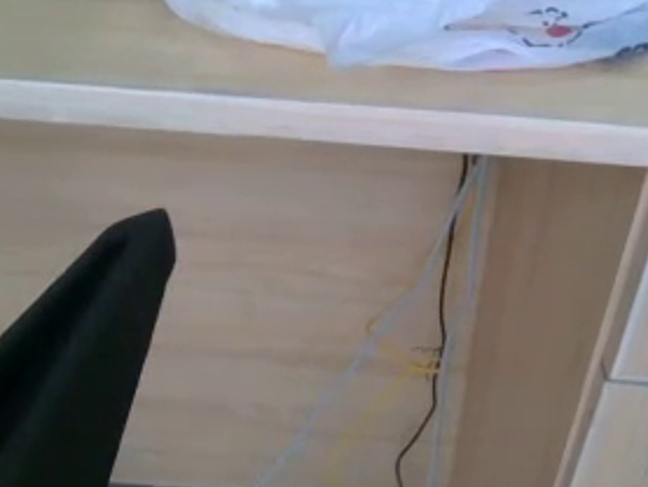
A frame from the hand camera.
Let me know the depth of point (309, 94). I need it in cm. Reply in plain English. Point (309, 94) appears at a camera distance of 34.1 centimeters.
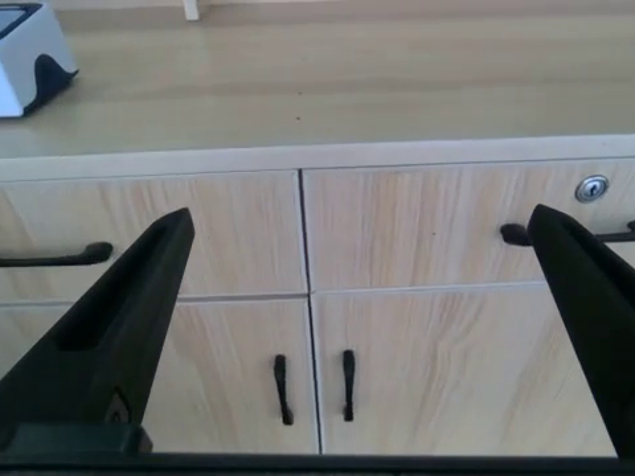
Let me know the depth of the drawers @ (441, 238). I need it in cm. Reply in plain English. The drawers @ (441, 238) appears at a camera distance of 37.4 centimeters.
